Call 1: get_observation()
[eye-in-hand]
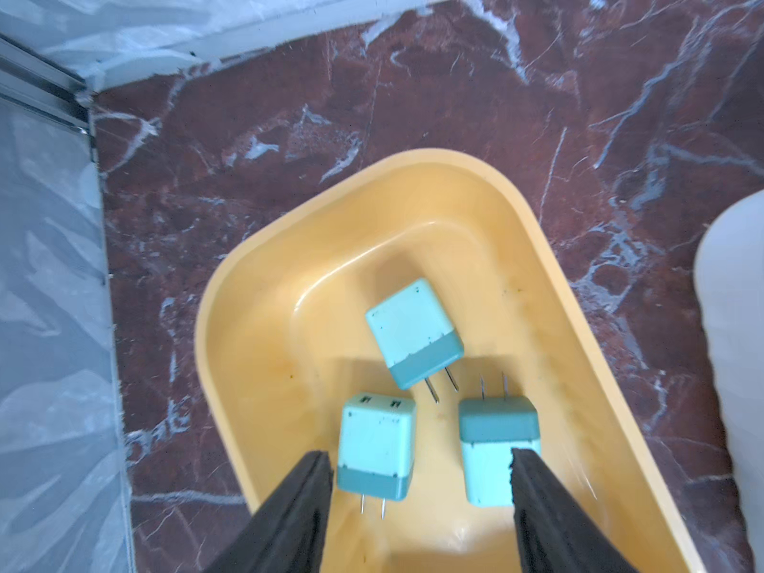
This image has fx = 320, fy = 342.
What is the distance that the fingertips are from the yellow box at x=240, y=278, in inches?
Estimated at 4.6 in.
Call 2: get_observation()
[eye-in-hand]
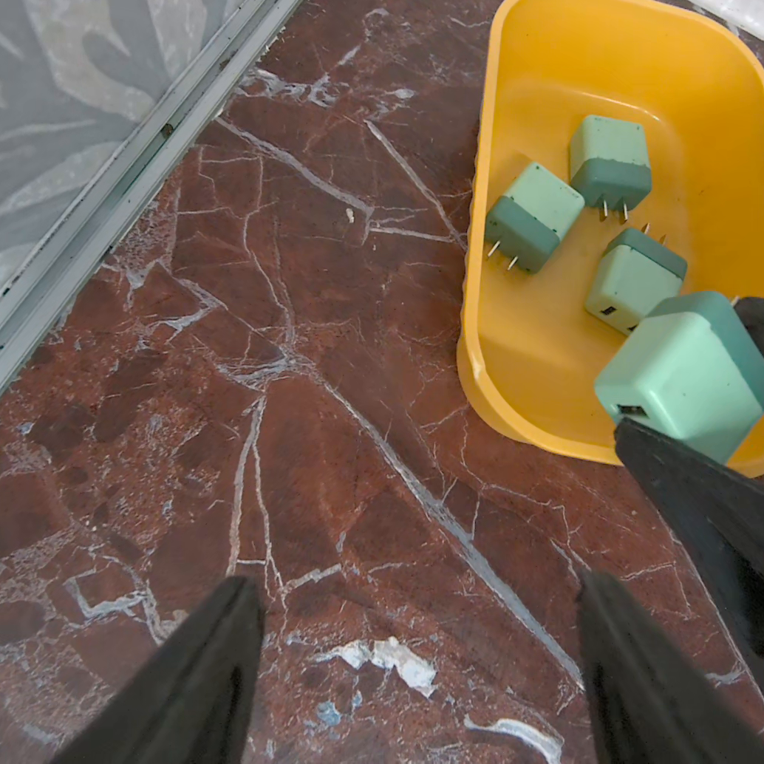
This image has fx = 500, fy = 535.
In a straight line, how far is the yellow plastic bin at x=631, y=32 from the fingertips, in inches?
The fingertips are 12.5 in from the yellow plastic bin at x=631, y=32.
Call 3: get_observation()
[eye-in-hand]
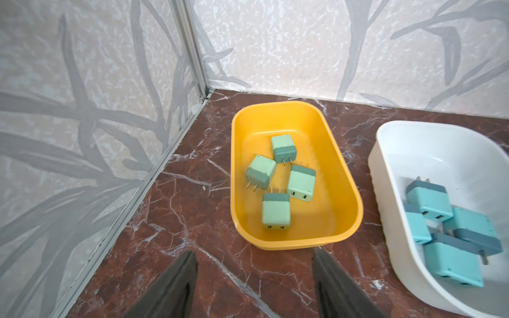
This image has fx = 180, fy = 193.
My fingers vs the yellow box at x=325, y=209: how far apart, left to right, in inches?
About 4.4 in right.
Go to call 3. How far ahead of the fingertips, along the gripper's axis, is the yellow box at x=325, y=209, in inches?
6.0 in.
